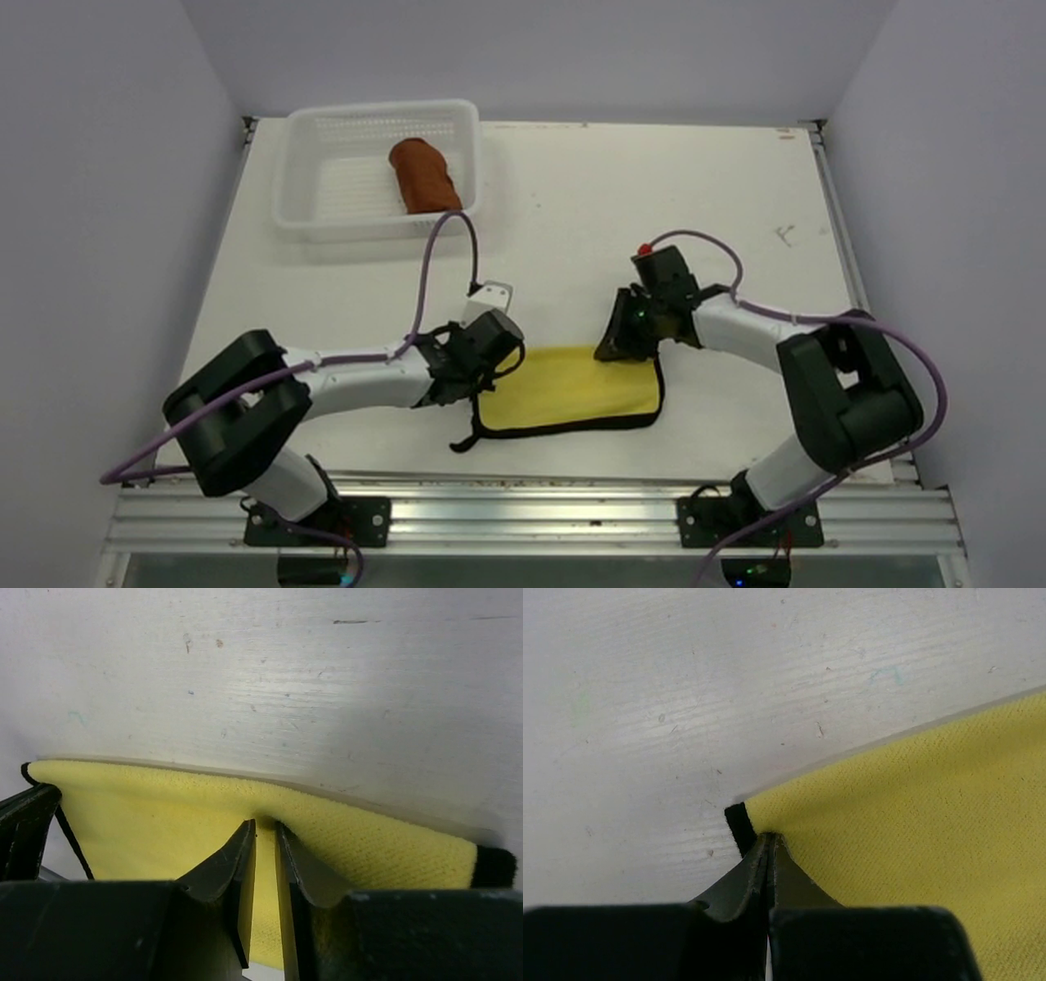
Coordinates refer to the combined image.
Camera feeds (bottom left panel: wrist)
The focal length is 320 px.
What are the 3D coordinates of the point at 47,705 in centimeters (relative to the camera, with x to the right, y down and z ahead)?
(-13.9, -5.2, 20.0)

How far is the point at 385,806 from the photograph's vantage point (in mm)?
119

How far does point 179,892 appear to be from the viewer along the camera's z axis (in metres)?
0.039

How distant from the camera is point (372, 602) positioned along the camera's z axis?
0.087 metres

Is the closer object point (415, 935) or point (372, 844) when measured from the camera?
point (415, 935)

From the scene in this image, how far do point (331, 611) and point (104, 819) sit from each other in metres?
0.212

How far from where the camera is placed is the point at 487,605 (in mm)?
76

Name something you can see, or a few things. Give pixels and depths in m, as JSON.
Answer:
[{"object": "yellow cloth", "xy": [164, 810], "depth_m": 0.186}]

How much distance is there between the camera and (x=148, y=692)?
14.9 centimetres

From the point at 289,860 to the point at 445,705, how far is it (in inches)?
2.51

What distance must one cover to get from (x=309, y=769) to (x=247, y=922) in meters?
0.061

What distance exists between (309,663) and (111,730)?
0.126m

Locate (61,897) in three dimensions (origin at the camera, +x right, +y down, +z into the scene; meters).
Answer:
(-0.021, 0.011, 0.033)

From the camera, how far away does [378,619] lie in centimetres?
8.8

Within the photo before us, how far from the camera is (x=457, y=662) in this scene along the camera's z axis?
85mm

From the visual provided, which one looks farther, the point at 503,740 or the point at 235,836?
the point at 235,836

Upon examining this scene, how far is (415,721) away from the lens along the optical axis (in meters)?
0.098
